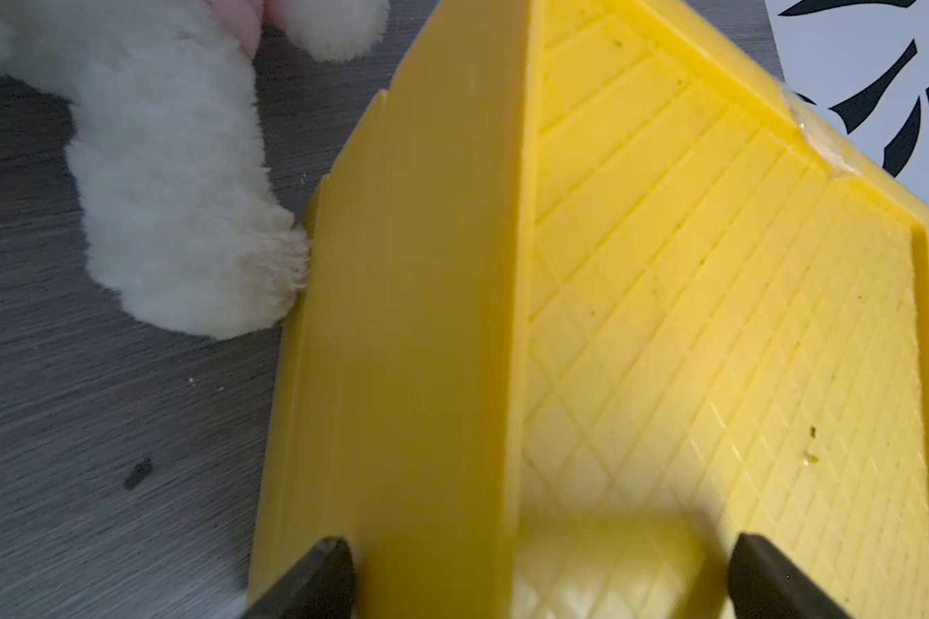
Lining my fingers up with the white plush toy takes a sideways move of 145 millimetres left.
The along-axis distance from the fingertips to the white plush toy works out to 126 millimetres.
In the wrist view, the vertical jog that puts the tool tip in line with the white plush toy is 102 millimetres up.
